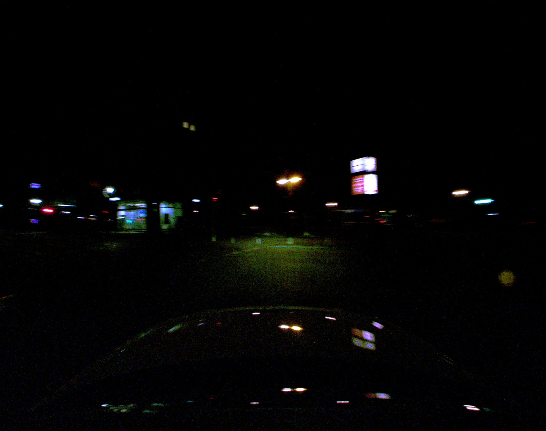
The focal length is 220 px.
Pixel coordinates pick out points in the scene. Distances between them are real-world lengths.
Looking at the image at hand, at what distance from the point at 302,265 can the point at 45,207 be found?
1966 inches

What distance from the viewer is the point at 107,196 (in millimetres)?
25793

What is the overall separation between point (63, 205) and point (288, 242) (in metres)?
36.9

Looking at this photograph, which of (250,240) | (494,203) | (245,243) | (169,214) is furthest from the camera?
(494,203)

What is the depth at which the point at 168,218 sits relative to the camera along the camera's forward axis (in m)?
25.7

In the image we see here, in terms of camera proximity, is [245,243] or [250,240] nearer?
[245,243]

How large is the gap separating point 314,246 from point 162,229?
19948mm

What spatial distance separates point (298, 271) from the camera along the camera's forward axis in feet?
20.6

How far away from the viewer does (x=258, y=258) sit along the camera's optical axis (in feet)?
27.1

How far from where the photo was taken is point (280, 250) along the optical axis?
33.2 ft

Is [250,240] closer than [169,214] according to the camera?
Yes

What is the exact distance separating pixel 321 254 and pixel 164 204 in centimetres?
2342

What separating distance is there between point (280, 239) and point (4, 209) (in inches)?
3082

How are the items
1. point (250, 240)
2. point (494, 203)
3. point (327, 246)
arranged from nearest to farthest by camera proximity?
point (327, 246) → point (250, 240) → point (494, 203)

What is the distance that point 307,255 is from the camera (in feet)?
29.2

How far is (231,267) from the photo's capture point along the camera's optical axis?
6.85 m

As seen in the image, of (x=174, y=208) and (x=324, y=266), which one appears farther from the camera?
(x=174, y=208)

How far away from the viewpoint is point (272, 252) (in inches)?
378

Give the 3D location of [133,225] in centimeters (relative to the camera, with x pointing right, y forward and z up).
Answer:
(-1772, 2790, -128)

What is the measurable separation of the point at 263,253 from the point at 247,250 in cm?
113

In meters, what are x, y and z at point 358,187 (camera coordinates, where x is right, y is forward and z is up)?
(5.49, 14.43, 1.76)

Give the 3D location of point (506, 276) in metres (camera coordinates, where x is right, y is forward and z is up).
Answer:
(5.85, 5.65, -1.51)

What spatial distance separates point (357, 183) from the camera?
14.5 m
